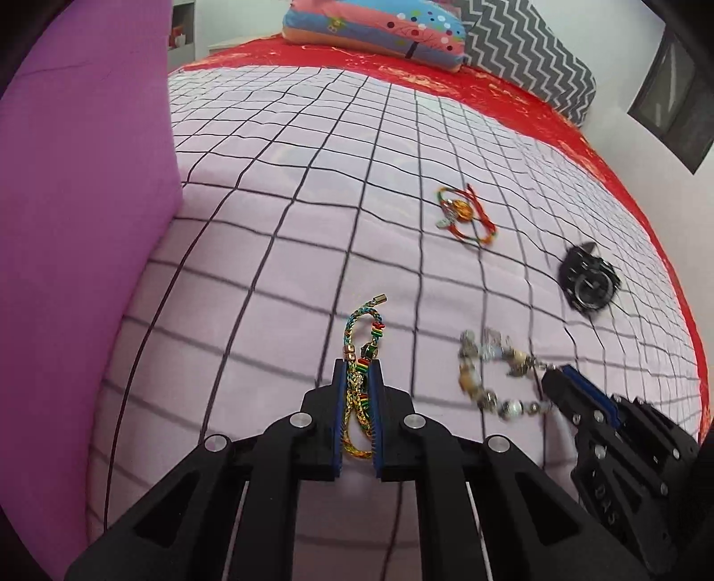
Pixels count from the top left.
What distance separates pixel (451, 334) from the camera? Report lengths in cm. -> Approximately 15.2 cm.
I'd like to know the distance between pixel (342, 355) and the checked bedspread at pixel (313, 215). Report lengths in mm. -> It comes to 95 mm.
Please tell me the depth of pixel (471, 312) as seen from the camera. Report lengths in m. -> It's about 0.162 m away.
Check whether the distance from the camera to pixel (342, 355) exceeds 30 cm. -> nope
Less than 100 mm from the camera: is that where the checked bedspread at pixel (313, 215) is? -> nope
